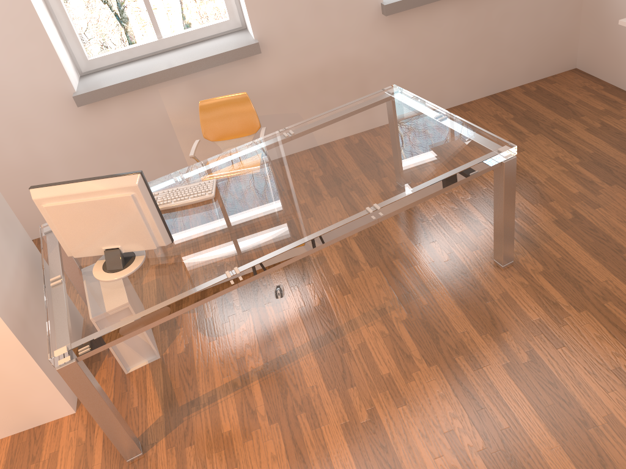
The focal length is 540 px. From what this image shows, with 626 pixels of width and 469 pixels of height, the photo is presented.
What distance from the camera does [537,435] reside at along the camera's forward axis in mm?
2227

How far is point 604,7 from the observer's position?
420cm

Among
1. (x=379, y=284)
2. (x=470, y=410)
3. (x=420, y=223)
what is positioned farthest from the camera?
(x=420, y=223)

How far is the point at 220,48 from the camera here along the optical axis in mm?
3892

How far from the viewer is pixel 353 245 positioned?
11.3 feet

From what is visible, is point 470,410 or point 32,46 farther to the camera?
point 32,46

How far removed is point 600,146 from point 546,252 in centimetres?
120

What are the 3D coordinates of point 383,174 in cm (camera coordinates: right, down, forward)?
(34, -29, 262)

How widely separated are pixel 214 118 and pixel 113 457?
7.11 ft

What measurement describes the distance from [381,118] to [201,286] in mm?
1486

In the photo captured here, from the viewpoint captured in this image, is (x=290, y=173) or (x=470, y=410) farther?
(x=290, y=173)

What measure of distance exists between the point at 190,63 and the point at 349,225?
209cm

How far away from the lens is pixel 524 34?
4.43 metres

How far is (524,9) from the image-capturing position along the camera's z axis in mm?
4314

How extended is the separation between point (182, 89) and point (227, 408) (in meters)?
2.38

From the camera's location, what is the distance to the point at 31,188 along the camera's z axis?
2309 mm

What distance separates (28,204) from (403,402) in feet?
10.6

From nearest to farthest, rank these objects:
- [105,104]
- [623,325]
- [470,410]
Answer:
1. [470,410]
2. [623,325]
3. [105,104]

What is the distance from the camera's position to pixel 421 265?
3162mm

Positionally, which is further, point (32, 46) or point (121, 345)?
point (32, 46)

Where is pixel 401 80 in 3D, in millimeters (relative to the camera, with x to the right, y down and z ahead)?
(713, -1245, 4373)

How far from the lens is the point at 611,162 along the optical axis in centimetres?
357

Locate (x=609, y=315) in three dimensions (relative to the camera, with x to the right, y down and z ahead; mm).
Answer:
(1433, 392, 2623)
